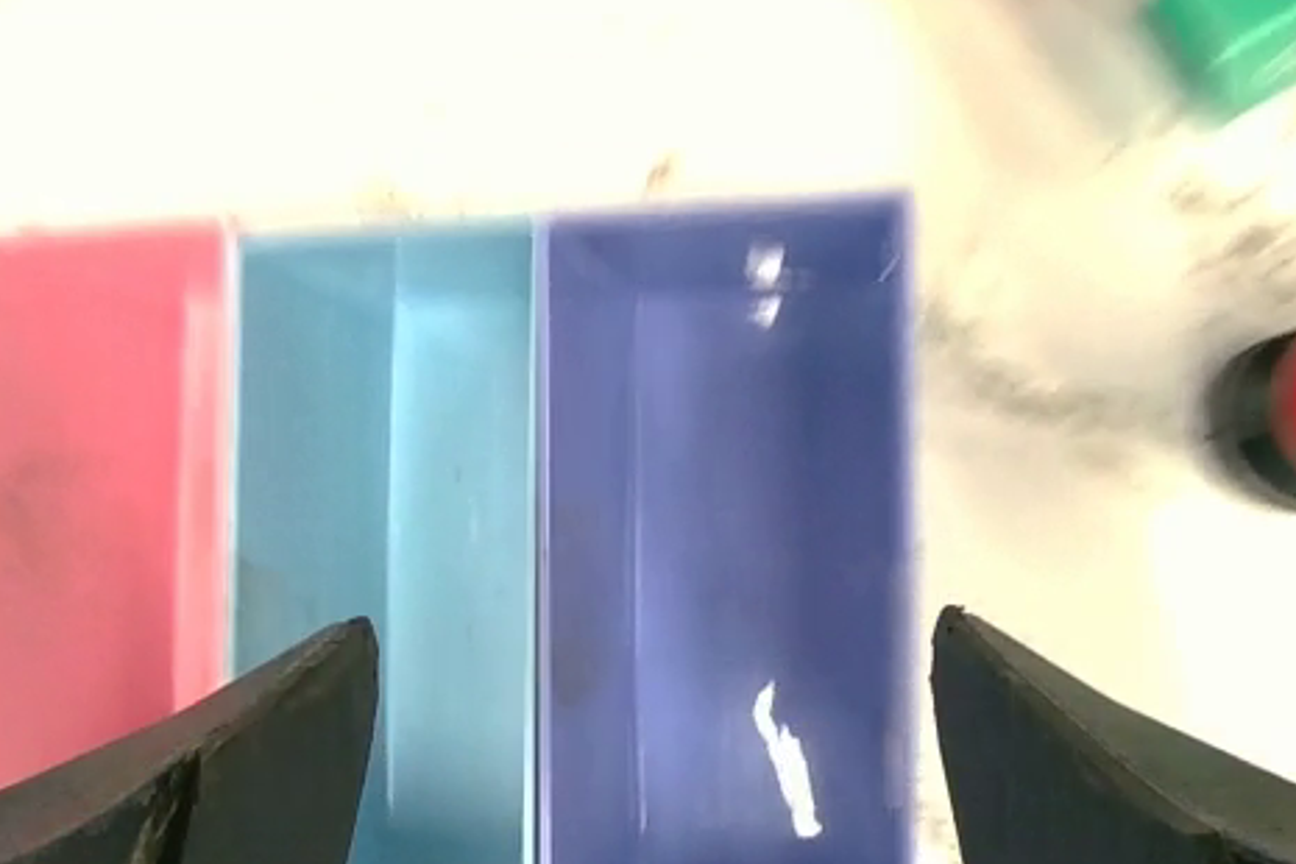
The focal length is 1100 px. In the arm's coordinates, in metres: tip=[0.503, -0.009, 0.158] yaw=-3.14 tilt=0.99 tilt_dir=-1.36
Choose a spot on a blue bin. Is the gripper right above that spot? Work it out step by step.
Blue bin: pixel (388, 344)
Where the gripper would land: (819, 619)
Error right in the image ≈ -0.117 m
Error up in the image ≈ 0.077 m
Image right, in the arm's axes = (cos(yaw), sin(yaw)) = (cos(-3.14), sin(-3.14)) = (-1.000, -0.002)
Image up, in the arm's axes = (-sin(yaw), cos(yaw)) = (0.002, -1.000)
Move = error right * image right + error up * image up = -0.117 * (-1.000, -0.002) + 0.077 * (0.002, -1.000) = (0.117, -0.077) m
New position = tip + move = (0.503, -0.009) + (0.117, -0.077) = (0.620, -0.086) m
Distance to move = sqrt(0.117^2 + (-0.077)^2) = 0.140 m
Lined up (within 0.02 m)? 0.140 >= 0.02, so no
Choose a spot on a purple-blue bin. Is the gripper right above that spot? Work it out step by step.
Purple-blue bin: pixel (723, 464)
Where the gripper would land: (819, 619)
Error right in the image ≈ -0.024 m
Error up in the image ≈ 0.041 m
Image right, in the arm's axes = (cos(yaw), sin(yaw)) = (cos(-3.14), sin(-3.14)) = (-1.000, -0.002)
Image up, in the arm's axes = (-sin(yaw), cos(yaw)) = (0.002, -1.000)
Move = error right * image right + error up * image up = -0.024 * (-1.000, -0.002) + 0.041 * (0.002, -1.000) = (0.024, -0.041) m
New position = tip + move = (0.503, -0.009) + (0.024, -0.041) = (0.527, -0.050) m
Distance to move = sqrt(0.024^2 + (-0.041)^2) = 0.048 m
Lined up (within 0.02 m)? 0.048 >= 0.02, so no
